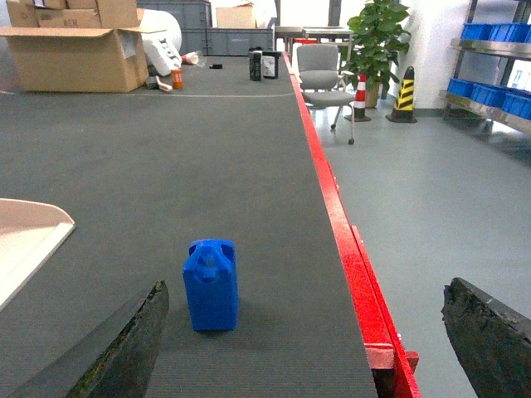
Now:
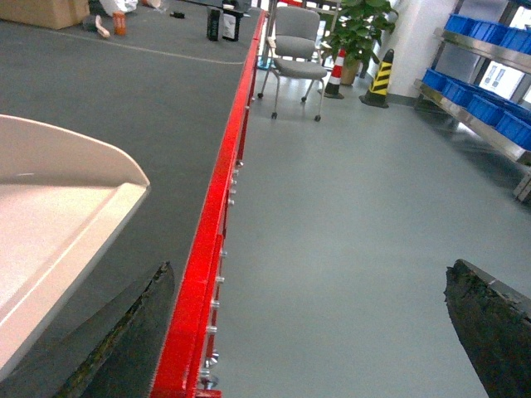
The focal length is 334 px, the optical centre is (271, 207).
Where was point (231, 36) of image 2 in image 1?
[272, 74]
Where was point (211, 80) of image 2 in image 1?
[273, 110]
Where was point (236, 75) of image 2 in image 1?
[293, 103]
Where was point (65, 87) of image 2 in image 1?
[156, 133]
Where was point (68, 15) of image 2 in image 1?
[135, 79]
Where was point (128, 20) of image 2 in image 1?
[181, 75]
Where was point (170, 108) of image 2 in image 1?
[250, 136]
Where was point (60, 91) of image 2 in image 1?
[153, 136]
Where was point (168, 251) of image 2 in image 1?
[314, 243]
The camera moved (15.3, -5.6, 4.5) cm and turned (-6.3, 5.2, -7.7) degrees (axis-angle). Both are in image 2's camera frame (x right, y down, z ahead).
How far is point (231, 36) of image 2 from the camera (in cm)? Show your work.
In image 1: (272, 74)
Lens distortion: small
With the camera's turn undone = (272, 74) rotated by (6.3, -5.2, 7.7) degrees = (262, 29)
Shift in x = 262 - 231 = 31 px
Pixels from centre = 262 - 271 = -9 px
Depth = (focal length * move right - pixels from centre * move ahead) / shift = (334 * 15.3 - (-9) * 4.5) / 31 = (5110.2 - (-40.5)) / 31 = 5150.7 / 31 = 166.2 cm
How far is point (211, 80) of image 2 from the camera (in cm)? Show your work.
In image 1: (273, 110)
Lens distortion: small
With the camera's turn undone = (273, 110) rotated by (6.3, -5.2, 7.7) degrees = (258, 68)
Shift in x = 258 - 211 = 47 px
Pixels from centre = 258 - 271 = -13 px
Depth = (focal length * move right - pixels from centre * move ahead) / shift = (334 * 15.3 - (-13) * 4.5) / 47 = (5110.2 - (-58.5)) / 47 = 5168.7 / 47 = 110.0 cm
